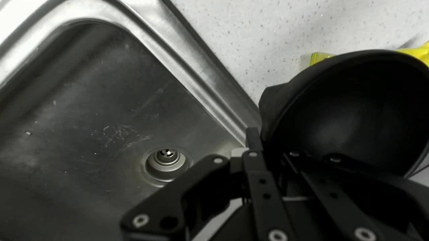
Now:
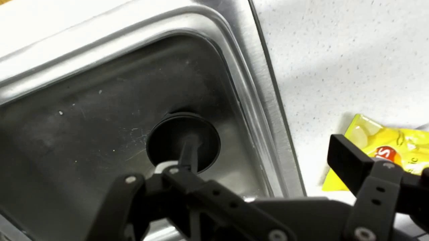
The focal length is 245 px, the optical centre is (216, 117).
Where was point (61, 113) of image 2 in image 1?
[29, 133]
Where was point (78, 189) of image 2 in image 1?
[80, 196]
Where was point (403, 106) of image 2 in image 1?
[375, 25]
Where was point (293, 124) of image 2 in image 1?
[246, 84]
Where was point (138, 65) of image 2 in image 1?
[78, 65]
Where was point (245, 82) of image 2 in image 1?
[171, 56]
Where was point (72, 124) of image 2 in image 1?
[44, 140]
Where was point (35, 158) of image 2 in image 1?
[25, 179]
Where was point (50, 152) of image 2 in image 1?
[37, 170]
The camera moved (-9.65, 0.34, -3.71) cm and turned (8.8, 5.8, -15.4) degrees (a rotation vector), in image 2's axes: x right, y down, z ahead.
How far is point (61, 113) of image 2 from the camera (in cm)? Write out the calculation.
Same point in image 1: (29, 133)
Lens distortion: small
Corrected for the turn = (29, 133) rotated by (-8.8, -5.8, 15.4) degrees = (-17, 115)
Disparity in x = -17 − 61 = -78 px
Pixels from centre = -17 − 216 = -233 px
Depth = (focal length × move right − pixels from centre × move ahead) / disparity = (245 × (-9.65) − (-233) × (-3.71)) / (-78) = (-2364.25 − 864.43) / (-78) = -3228.68 / (-78) = 41.4 cm
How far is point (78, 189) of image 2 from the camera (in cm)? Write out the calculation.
Same point in image 1: (80, 196)
Lens distortion: small
Corrected for the turn = (80, 196) rotated by (-8.8, -5.8, 15.4) degrees = (13, 198)
Disparity in x = 13 − 78 = -65 px
Pixels from centre = 13 − 216 = -203 px
Depth = (focal length × move right − pixels from centre × move ahead) / disparity = (245 × (-9.65) − (-203) × (-3.71)) / (-65) = (-2364.25 − 753.13) / (-65) = -3117.38 / (-65) = 48.0 cm
